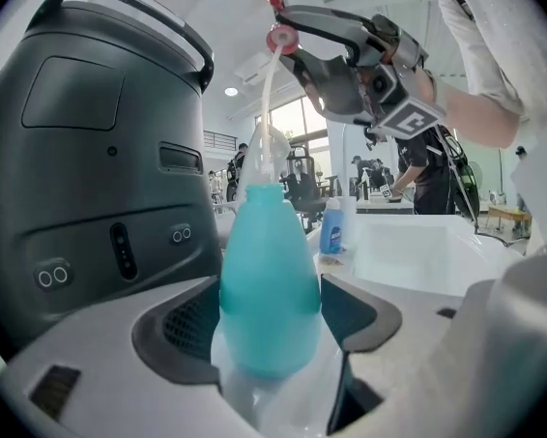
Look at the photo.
Of the bottle @ (271, 279) and the spot at (168, 235), the more distant from the viewpoint is the spot at (168, 235).
The spot at (202, 184) has a depth from the camera of 13.0 inches.
Measured from the camera, the closer of the spot at (402, 247) and the spot at (275, 278) is the spot at (275, 278).
In the real scene, the bottle @ (271, 279) and the spot at (275, 278) are separated by 0.1 inches, point to point.
